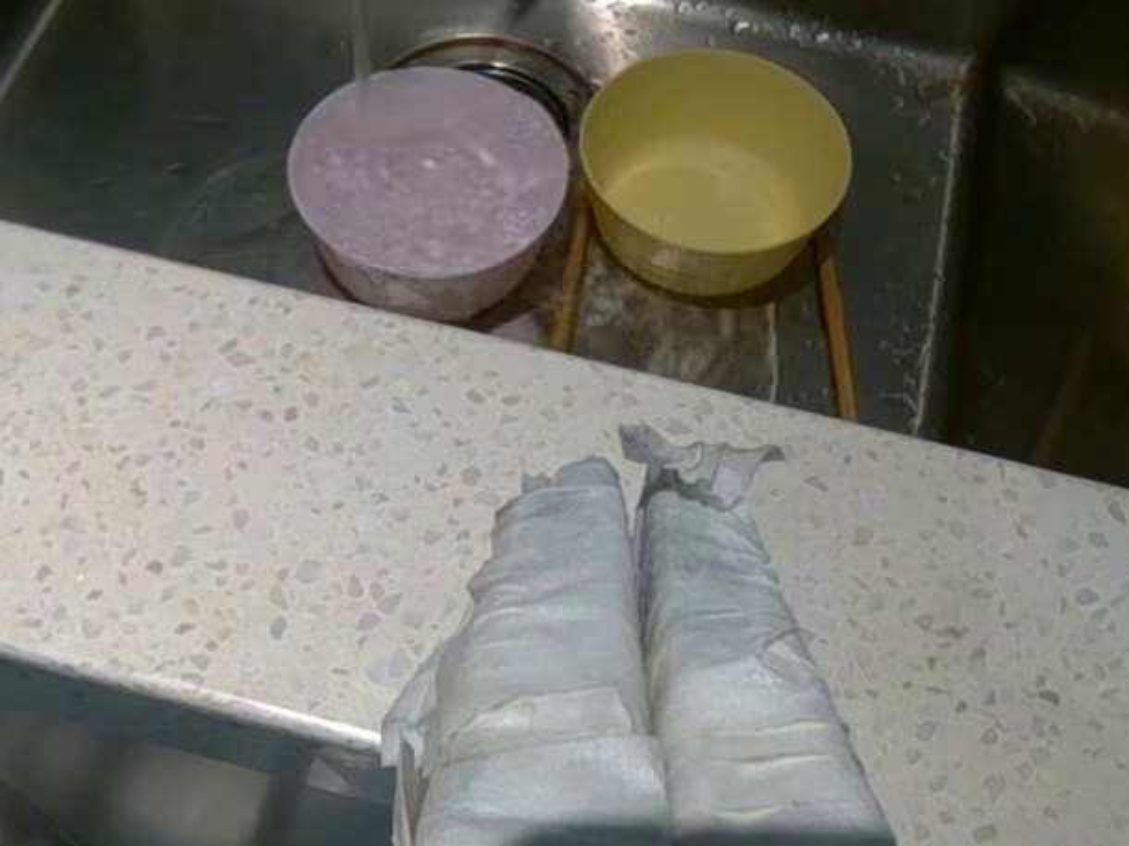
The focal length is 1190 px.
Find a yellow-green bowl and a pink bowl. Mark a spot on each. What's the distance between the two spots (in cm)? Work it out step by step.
Yellow-green bowl: pixel (713, 160), depth ≈ 56.5 cm
Pink bowl: pixel (426, 180), depth ≈ 51.9 cm
Difference across the image ≈ 13.6 cm
Depth difference = 56.5 - 51.9 = 4.6 cm
Distance = √(difference across the image² + depth difference²) = √(13.6² + 4.6²) = 14.4 cm
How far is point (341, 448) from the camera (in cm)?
25.3
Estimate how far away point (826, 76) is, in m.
0.597
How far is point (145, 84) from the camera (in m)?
0.597
